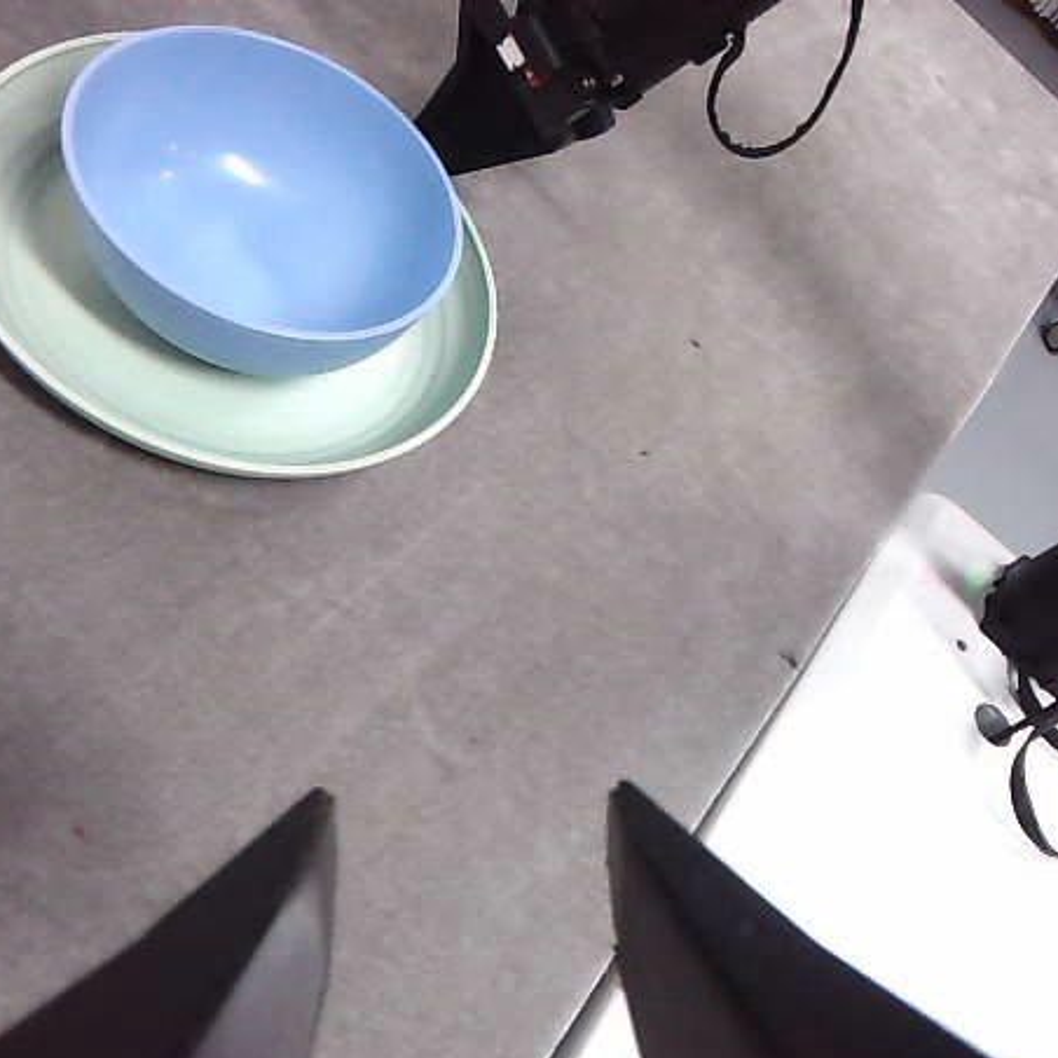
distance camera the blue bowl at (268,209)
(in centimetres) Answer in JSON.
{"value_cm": 42.1}
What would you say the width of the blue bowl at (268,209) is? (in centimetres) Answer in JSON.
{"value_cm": 13.4}
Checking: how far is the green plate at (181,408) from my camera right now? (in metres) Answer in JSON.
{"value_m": 0.367}
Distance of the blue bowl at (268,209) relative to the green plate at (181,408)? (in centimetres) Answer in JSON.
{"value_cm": 10.4}
